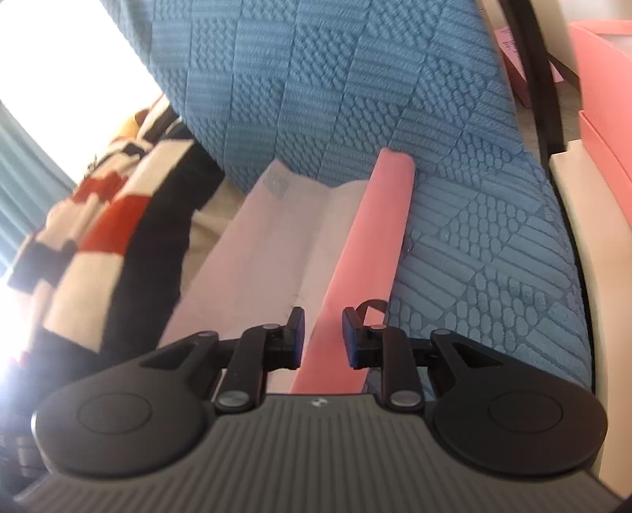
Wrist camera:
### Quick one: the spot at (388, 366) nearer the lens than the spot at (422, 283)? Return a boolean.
True

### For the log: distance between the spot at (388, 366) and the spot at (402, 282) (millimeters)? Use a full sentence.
The distance of the spot at (388, 366) from the spot at (402, 282) is about 158 millimetres.

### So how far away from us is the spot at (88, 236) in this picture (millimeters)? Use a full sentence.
The distance from the camera to the spot at (88, 236) comes out to 309 millimetres.

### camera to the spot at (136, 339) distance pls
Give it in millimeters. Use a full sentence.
The distance from the camera to the spot at (136, 339) is 268 millimetres.

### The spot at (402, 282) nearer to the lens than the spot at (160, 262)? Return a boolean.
True

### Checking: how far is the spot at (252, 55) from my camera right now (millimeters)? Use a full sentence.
The spot at (252, 55) lies at roughly 231 millimetres from the camera.

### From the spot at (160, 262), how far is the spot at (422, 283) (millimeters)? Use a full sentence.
In the real scene, the spot at (160, 262) and the spot at (422, 283) are separated by 286 millimetres, point to point.

